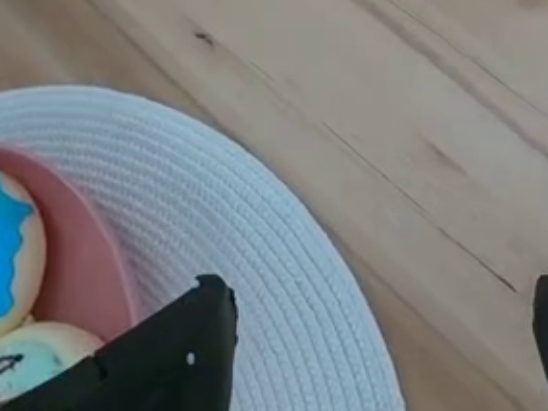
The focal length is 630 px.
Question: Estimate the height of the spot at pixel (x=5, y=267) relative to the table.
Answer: Its height is 0.039 metres.

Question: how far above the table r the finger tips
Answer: The tips are 0.135 metres up.

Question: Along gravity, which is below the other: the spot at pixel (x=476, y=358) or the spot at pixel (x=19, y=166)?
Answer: The spot at pixel (x=476, y=358) is lower.

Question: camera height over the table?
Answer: The camera is at 0.244 metres.

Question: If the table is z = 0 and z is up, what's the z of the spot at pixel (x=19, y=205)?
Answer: It's 0.032 metres up.

